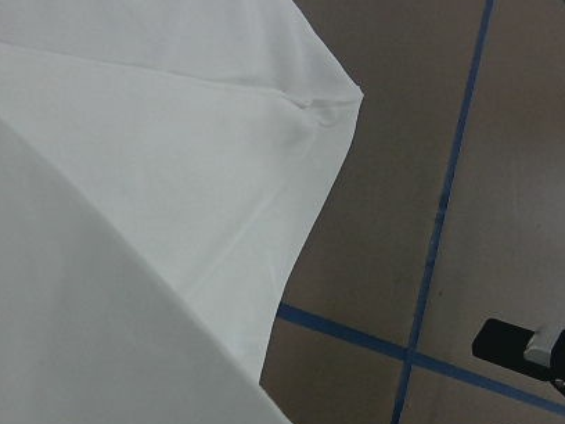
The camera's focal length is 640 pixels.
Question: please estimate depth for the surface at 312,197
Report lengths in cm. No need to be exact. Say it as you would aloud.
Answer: forty-three centimetres

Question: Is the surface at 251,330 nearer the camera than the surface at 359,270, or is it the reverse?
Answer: the surface at 251,330

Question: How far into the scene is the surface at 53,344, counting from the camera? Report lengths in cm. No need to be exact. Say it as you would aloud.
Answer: twenty-six centimetres

